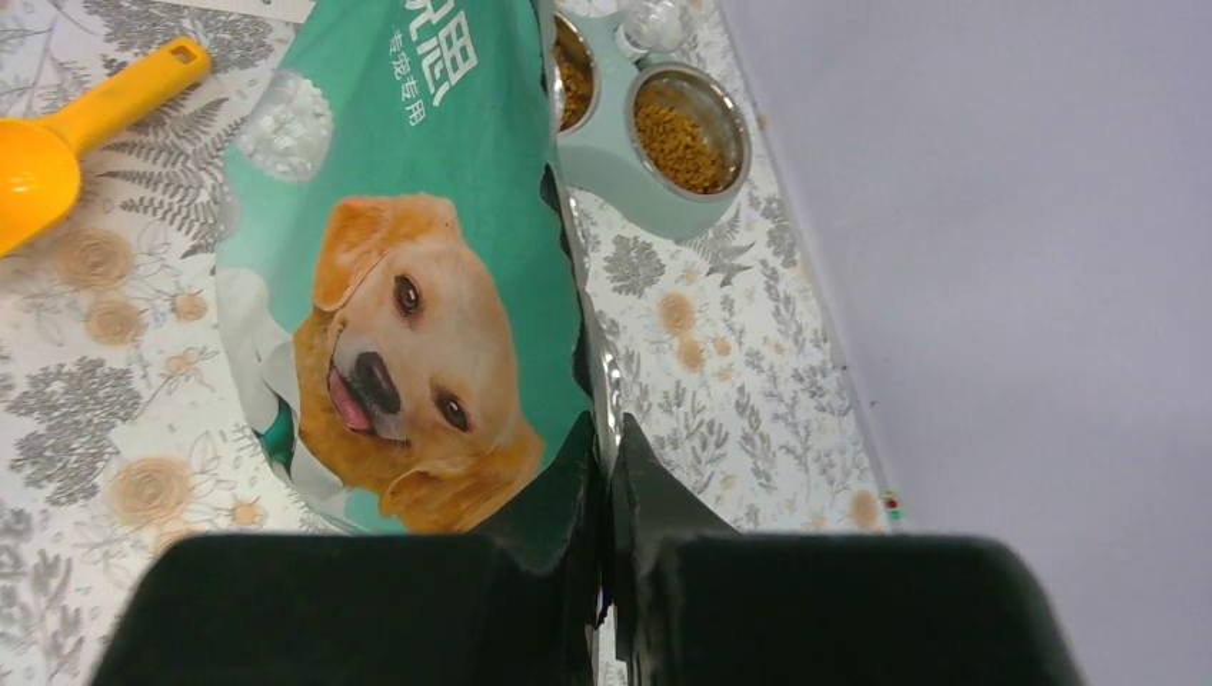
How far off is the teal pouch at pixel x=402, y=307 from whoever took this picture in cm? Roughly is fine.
Roughly 19 cm.
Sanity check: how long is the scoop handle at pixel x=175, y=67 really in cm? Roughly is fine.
Estimated 10 cm.
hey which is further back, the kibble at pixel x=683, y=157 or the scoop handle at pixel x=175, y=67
The kibble is further.
